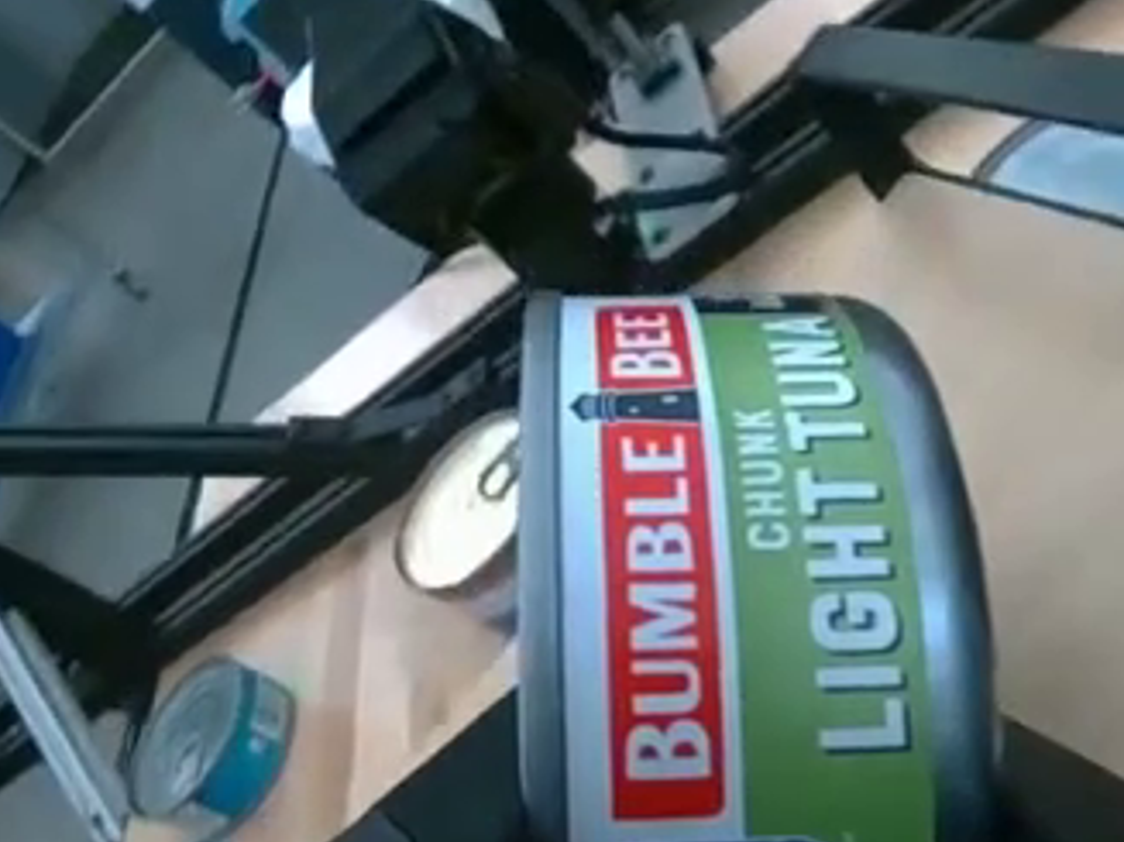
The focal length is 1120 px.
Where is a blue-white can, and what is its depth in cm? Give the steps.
Location: (218, 730)
Edge pixels: (178, 821), (254, 670)
Apparent size = sqrt((254 - 178)^2 + (821 - 670)^2) = 169 px
Physical size: about 7.7 cm
Depth = focal length * physical size / apparent size = 1120 * 7.7 / 169 = 51.0 cm
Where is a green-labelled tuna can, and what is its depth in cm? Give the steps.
Location: (754, 585)
Edge pixels: (524, 716), (991, 716)
Apparent size = 991 - 524 = 467 px
Physical size: about 3.4 cm
Depth = focal length * physical size / apparent size = 1120 * 3.4 / 467 = 8.2 cm
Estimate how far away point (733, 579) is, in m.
0.082
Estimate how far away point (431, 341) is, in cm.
64.5
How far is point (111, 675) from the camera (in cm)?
65.4
